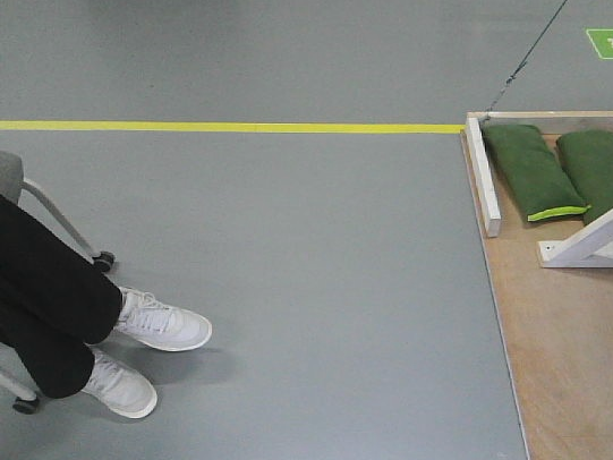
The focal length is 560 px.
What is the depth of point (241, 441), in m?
1.335
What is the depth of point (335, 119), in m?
2.119
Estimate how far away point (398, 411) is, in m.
1.375
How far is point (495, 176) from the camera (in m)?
1.872
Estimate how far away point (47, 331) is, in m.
1.137
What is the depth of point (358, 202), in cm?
184.5
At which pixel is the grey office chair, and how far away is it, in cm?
(14, 186), 128.1 cm
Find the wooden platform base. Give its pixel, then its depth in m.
(601, 351), 1.469 m
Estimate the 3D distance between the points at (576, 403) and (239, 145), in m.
1.419
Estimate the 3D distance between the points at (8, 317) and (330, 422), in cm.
72.4
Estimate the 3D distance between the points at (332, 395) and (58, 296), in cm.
66.3
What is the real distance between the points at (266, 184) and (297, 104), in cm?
44.1
